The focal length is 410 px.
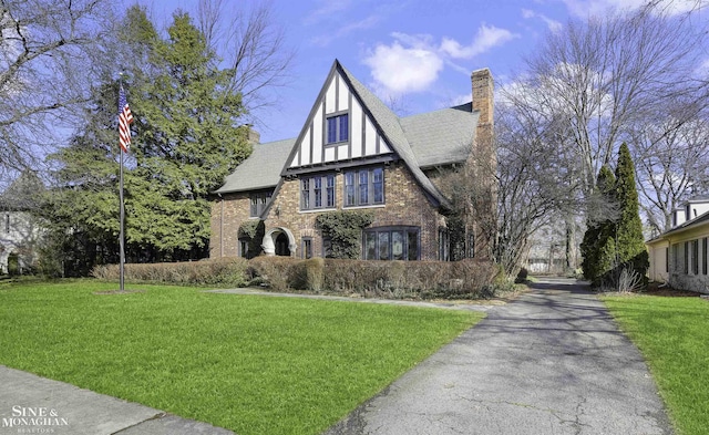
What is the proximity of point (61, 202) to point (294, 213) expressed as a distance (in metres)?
11.3

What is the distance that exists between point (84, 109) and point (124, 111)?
105 inches

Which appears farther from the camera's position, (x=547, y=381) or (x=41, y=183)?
(x=41, y=183)

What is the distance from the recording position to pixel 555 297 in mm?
14180

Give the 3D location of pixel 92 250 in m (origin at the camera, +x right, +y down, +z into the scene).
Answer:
(-17.42, 2.21, 27.39)

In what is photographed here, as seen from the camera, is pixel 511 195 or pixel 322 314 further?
pixel 511 195

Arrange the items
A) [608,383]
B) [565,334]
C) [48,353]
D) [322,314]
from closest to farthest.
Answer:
[608,383]
[48,353]
[565,334]
[322,314]

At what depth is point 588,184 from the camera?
63.7ft

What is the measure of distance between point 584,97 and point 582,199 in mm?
14861

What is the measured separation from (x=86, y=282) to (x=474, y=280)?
18520 mm

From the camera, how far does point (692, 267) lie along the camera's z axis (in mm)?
16344

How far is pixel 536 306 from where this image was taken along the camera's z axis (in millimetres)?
11656

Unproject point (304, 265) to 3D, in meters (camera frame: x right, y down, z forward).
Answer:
(-1.82, 1.72, 14.89)

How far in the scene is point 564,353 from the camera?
6.24 m

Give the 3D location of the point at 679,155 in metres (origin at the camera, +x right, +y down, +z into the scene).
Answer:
(22.99, -4.39, 29.12)

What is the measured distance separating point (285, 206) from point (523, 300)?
1219 centimetres

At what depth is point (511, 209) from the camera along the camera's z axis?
1524cm

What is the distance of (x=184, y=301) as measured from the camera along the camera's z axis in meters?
11.8

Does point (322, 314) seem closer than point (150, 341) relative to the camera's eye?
No

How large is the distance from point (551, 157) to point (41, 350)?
14994 millimetres

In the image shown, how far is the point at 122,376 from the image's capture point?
15.8 ft

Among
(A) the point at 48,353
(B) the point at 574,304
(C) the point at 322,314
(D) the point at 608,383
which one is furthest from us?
(B) the point at 574,304

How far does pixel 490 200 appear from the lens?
50.1ft
